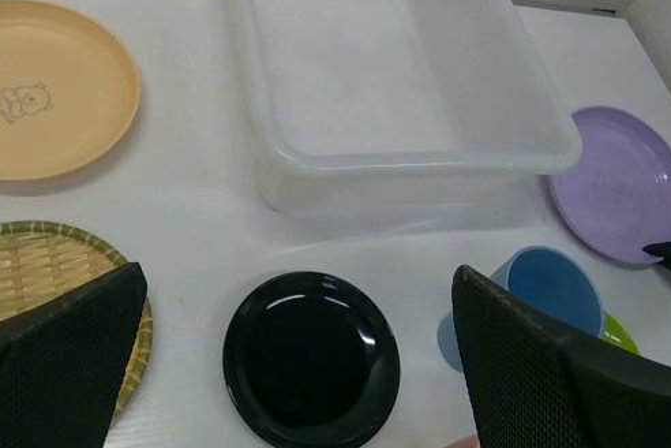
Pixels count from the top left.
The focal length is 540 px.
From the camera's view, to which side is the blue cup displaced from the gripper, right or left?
right

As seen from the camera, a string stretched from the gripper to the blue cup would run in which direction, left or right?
right

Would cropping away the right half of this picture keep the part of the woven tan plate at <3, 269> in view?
yes

